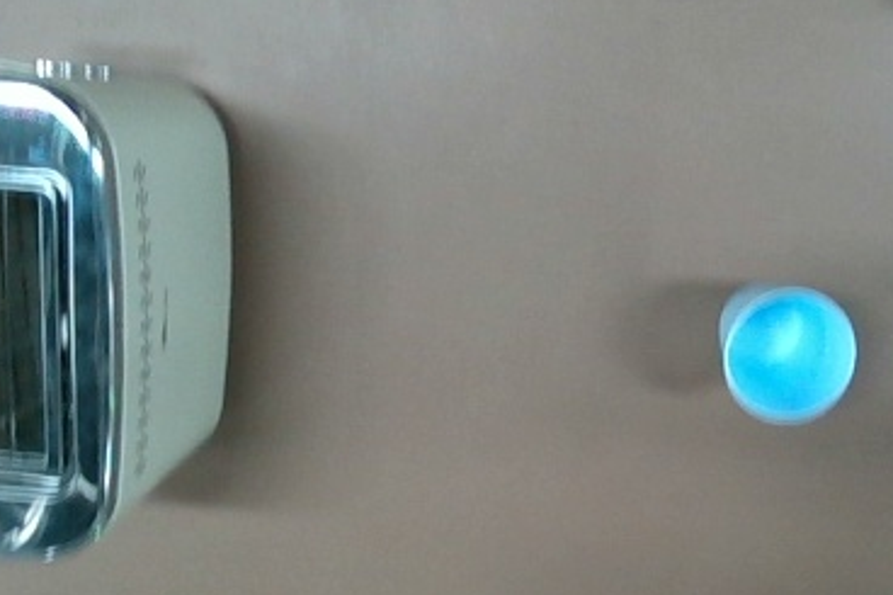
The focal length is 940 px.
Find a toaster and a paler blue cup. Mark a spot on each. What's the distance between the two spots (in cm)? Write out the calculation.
Toaster: pixel (66, 183), depth ≈ 44.4 cm
Paler blue cup: pixel (789, 341), depth ≈ 60.9 cm
Difference across the image ≈ 39.3 cm
Depth difference = 60.9 − 44.4 = 16.5 cm
Total distance = √(difference across the image² + depth difference²) = √(39.3² + 16.5²) = 42.6 cm
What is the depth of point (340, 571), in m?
0.675
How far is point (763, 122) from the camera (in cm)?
60.5
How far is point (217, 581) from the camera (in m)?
0.678
